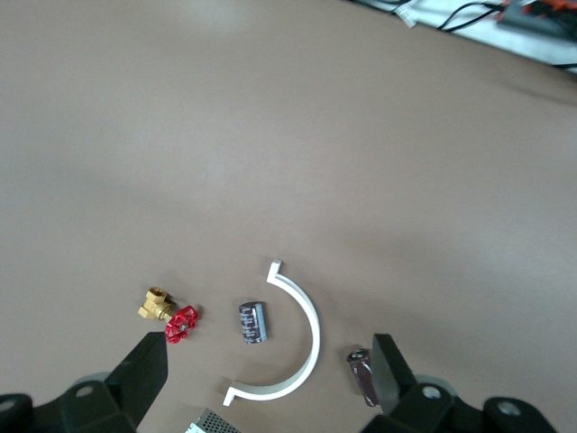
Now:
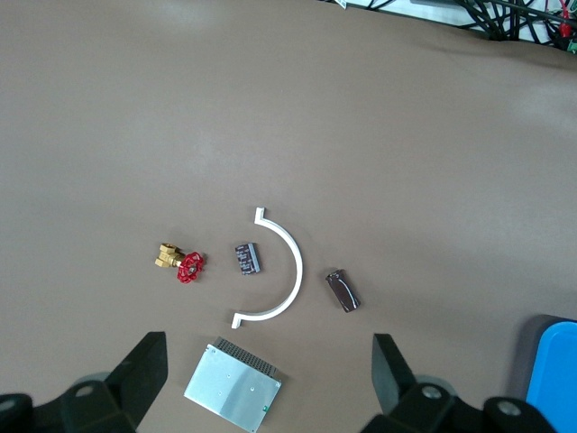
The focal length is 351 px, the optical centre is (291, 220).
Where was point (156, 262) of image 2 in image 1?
[140, 311]
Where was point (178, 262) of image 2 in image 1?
[167, 317]
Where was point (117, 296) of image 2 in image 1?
[88, 343]
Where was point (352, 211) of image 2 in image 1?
[390, 279]
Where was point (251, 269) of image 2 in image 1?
[257, 337]
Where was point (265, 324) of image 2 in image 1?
[265, 403]
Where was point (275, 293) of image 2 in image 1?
[282, 365]
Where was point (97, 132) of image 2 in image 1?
[87, 141]
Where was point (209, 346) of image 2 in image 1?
[193, 426]
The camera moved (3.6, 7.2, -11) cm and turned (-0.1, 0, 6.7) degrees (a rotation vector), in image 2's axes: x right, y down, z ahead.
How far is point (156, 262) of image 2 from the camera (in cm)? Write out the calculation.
In image 1: (140, 311)
Lens distortion: small
Corrected for the turn = (140, 311) rotated by (0.1, 0, -6.7) degrees = (152, 327)
Disparity in y = 327 - 262 = 65 px
Pixels from centre = 327 - 220 = 107 px
Depth = (focal length · move down - pixels from centre · move ahead) / disparity = (351 · 7.2 - 107 · (-11)) / 65 = (2527.2 - (-1177)) / 65 = 3704.2 / 65 = 57.0 cm
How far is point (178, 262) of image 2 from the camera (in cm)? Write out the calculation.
In image 1: (167, 317)
Lens distortion: small
Corrected for the turn = (167, 317) rotated by (0.1, 0, -6.7) degrees = (179, 330)
Disparity in y = 330 - 262 = 68 px
Pixels from centre = 330 - 220 = 110 px
Depth = (focal length · move down - pixels from centre · move ahead) / disparity = (351 · 7.2 - 110 · (-11)) / 68 = (2527.2 - (-1210)) / 68 = 3737.2 / 68 = 55.0 cm
